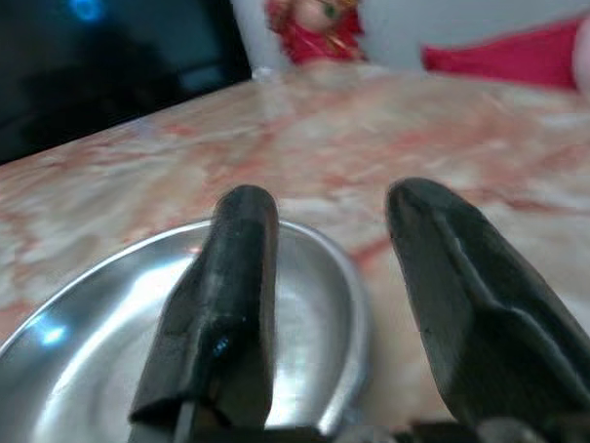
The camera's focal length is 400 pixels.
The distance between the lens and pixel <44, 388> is 7.6 inches.
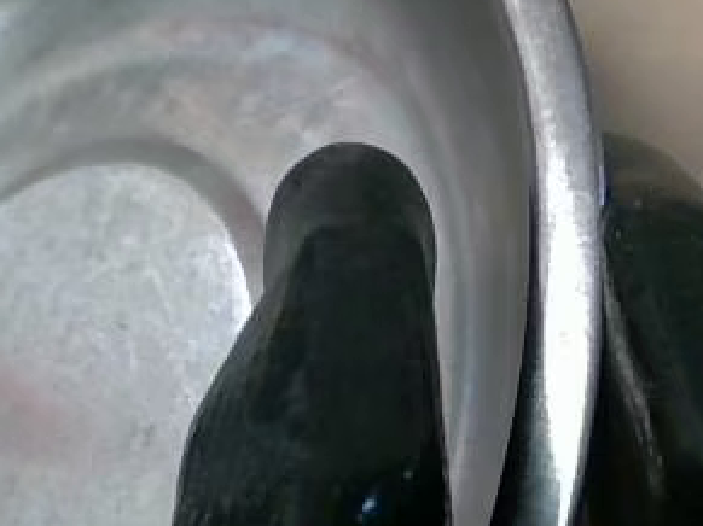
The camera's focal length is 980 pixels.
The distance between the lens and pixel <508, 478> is 2.6 inches.
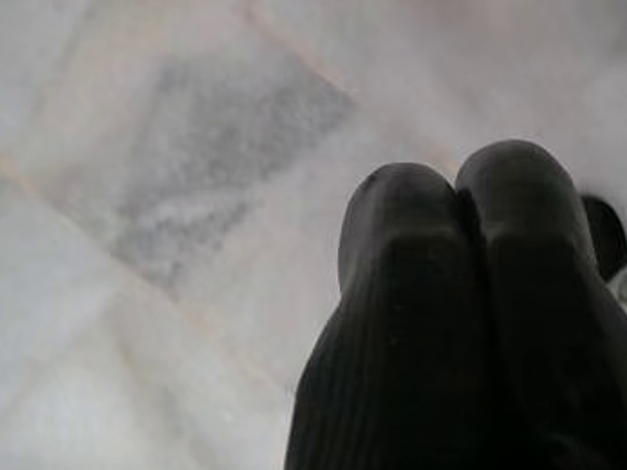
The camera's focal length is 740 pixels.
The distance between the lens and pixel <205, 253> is 27.0 inches.
